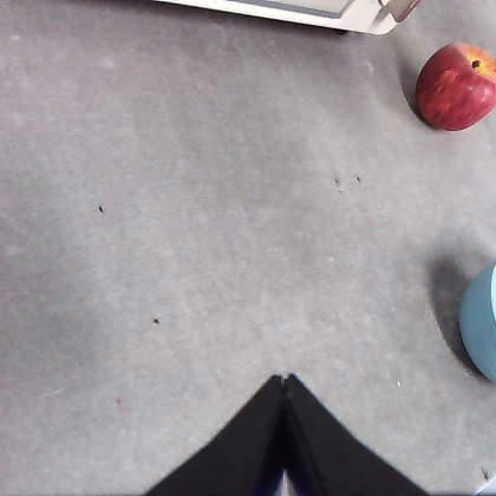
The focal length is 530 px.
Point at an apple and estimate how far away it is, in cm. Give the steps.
Pixel: (458, 85)
Edge pixels: (429, 59), (484, 114)
Size in pixels = sqrt((484 - 429)**2 + (114 - 59)**2) = 78 px
Real size ~ 7.2 cm
Depth = focal length * real size / size in pixels = 530 * 7.2 / 78 = 48.9 cm
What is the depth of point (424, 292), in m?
0.445
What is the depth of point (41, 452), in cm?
25.9
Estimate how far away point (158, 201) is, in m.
0.339
